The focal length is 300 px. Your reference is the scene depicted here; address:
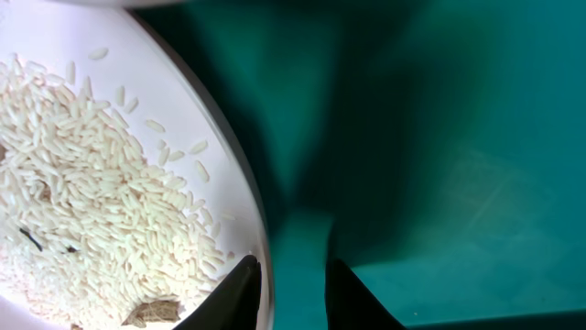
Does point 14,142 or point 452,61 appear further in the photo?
point 14,142

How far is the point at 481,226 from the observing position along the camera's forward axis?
0.08 metres

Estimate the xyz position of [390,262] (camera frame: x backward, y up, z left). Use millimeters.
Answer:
(-96, -31, -31)

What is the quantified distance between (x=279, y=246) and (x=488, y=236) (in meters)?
0.06

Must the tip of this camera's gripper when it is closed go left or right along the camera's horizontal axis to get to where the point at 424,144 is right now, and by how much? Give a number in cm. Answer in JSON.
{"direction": "right", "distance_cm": 3.5}

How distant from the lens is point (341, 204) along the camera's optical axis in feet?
0.30

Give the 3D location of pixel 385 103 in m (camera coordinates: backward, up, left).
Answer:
(-0.076, 0.016, -0.023)

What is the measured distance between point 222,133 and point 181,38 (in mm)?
28

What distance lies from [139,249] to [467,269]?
110 mm

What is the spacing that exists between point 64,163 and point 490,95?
0.13 m

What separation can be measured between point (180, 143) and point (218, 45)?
32 millimetres

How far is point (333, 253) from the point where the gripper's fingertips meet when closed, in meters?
0.02

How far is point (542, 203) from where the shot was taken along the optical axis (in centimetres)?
7.7

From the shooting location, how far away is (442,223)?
0.09 m

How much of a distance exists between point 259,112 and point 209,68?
0.02 meters

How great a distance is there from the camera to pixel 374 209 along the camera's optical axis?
0.09 metres

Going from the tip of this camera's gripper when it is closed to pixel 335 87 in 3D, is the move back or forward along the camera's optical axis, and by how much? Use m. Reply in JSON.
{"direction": "back", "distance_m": 0.018}

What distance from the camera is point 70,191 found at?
0.10 metres

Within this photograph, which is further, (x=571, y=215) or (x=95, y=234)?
(x=95, y=234)

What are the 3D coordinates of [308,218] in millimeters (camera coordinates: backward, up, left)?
(-96, -17, -5)

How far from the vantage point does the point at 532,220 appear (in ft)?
0.26

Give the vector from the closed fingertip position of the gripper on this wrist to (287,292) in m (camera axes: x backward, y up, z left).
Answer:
(-0.015, -0.013, 0.002)

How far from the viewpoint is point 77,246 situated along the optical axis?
107 mm

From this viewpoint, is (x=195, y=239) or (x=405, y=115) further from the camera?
(x=195, y=239)

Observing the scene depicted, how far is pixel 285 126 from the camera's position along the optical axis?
8.5 cm
